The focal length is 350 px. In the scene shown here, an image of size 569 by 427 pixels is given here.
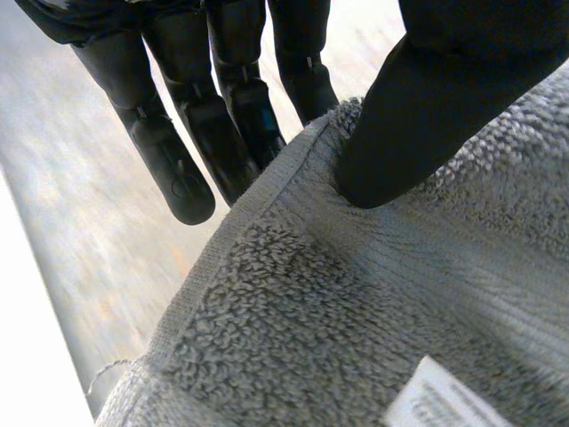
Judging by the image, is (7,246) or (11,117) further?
(11,117)

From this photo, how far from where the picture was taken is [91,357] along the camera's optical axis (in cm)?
55.8

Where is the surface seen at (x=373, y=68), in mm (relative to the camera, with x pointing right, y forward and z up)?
(178, 701, 298)

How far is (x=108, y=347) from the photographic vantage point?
561mm

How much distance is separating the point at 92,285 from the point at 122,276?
53mm

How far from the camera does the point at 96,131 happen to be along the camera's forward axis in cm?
69.9

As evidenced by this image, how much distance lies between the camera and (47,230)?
0.635 meters

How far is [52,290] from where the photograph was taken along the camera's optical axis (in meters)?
0.598

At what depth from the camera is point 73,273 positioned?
0.605 m

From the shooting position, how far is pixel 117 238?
2.036 feet

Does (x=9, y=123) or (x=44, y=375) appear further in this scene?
(x=9, y=123)

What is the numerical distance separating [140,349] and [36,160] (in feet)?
1.429

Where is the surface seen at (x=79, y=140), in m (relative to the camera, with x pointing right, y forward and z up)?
(-0.413, 0.695, 0.153)

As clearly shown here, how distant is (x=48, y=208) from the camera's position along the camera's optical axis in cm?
65.0

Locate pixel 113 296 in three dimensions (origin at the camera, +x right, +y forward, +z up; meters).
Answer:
(-0.291, 0.587, -0.136)

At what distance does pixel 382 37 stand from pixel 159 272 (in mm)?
643

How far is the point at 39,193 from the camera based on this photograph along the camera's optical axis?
2.170 feet

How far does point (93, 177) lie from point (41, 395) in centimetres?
37.4

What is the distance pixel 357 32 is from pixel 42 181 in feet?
2.315

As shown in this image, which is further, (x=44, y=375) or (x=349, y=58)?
(x=349, y=58)

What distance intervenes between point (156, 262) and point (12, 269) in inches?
9.32
